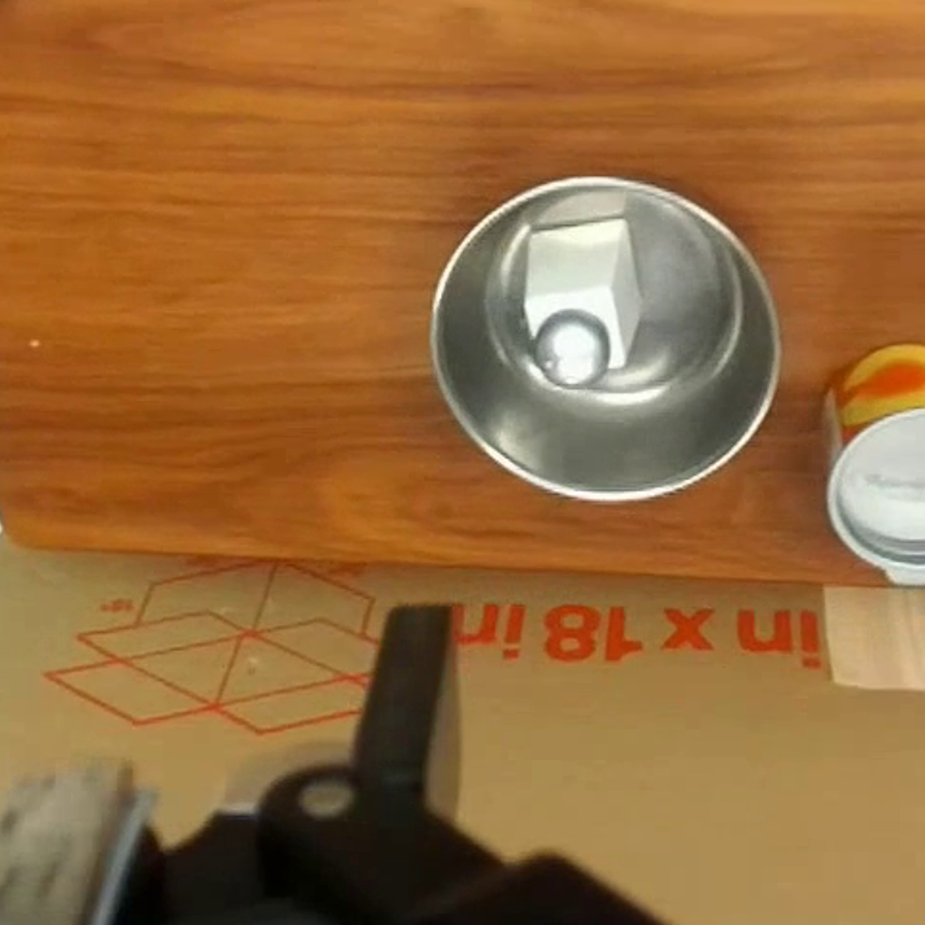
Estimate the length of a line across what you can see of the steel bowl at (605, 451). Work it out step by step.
Actual span ≈ 11.5 cm
Edge pixels: (605, 177), (605, 501)
Span in the image = 501 - 177 = 324 px
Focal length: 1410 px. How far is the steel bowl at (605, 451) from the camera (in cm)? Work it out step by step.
Depth = focal length · actual span / span in the image = 1410 · 11.5 / 324 = 50.0 cm
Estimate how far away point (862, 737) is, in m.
0.55
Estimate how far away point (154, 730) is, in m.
0.57
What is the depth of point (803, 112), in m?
0.48
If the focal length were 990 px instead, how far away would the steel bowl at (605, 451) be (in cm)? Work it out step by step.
Depth = focal length · actual span / span in the image = 990 · 11.5 / 324 = 35.1 cm
